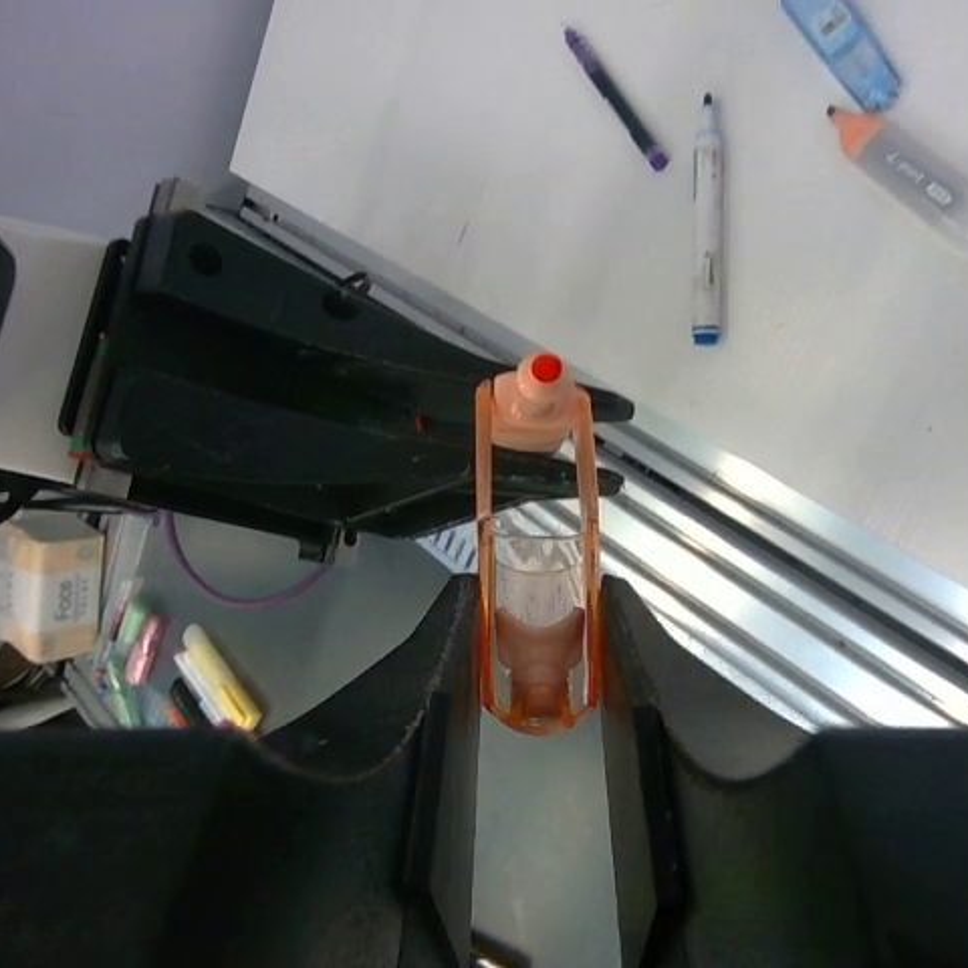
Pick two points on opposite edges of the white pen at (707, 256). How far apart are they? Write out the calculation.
Real size ≈ 13.8 cm
Edges: (706, 345), (709, 95)
Apparent size = √((709 − 706)² + (345 − 95)²) = 250 px
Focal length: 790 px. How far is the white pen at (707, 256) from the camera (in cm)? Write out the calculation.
Depth = focal length × real size ÷ apparent size = 790 × 13.8 ÷ 250 = 43.6 cm
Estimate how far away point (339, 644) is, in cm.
63.4
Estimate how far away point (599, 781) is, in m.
0.506
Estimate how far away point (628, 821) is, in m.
0.094
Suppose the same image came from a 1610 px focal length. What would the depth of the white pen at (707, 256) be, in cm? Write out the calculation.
Depth = focal length × real size ÷ apparent size = 1610 × 13.8 ÷ 250 = 88.9 cm
